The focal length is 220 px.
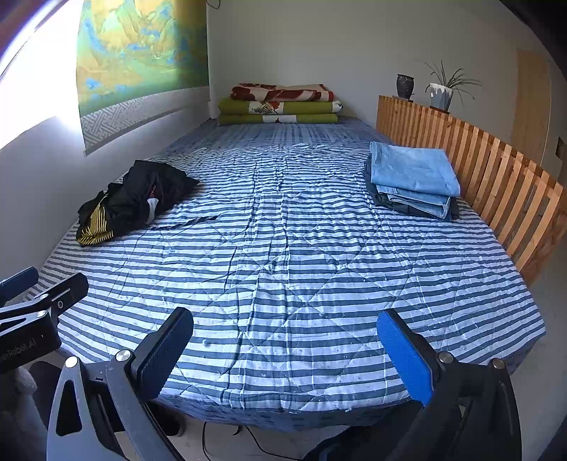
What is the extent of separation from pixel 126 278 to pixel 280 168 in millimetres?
543

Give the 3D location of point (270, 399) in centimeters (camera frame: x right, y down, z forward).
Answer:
(-1.6, 17.4, 20.4)

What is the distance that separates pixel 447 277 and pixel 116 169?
3.937 feet

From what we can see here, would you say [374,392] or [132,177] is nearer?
[374,392]

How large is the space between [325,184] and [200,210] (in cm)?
34.1

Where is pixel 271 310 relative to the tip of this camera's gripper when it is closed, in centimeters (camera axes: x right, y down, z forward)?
(-2.0, 5.7, 17.9)

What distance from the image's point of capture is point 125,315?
0.291 m

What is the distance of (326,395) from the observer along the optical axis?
20.6 centimetres

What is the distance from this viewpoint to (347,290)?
1.082 ft

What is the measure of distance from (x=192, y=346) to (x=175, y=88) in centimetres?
149.1

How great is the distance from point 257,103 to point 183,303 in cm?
145.9

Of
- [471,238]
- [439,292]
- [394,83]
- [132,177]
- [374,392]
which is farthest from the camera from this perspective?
[394,83]

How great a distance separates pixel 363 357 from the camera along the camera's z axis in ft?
0.803

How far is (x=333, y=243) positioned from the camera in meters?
0.411

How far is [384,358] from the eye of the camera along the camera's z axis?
0.788 ft

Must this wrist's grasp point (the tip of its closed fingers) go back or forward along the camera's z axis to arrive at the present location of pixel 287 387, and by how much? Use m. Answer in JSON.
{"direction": "forward", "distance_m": 0.090}

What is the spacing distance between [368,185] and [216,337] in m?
0.531

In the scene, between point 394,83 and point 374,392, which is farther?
point 394,83

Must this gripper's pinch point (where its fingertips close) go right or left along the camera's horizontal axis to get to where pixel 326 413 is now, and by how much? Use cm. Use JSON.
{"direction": "right", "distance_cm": 4.9}

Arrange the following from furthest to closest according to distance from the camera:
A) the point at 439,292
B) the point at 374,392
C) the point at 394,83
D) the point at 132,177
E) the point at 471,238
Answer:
the point at 394,83, the point at 132,177, the point at 471,238, the point at 439,292, the point at 374,392

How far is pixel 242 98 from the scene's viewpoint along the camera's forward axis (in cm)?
126.2

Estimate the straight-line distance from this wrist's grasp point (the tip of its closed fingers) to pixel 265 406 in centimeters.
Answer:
16.3

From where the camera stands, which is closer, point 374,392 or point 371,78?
point 374,392

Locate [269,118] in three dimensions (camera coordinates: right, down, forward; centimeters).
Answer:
(-10.5, -90.0, 135.7)

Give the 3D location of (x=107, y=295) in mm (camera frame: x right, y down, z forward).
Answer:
(-347, 97, 316)

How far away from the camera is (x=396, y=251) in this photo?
1.276ft

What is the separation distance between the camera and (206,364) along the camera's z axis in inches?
9.56
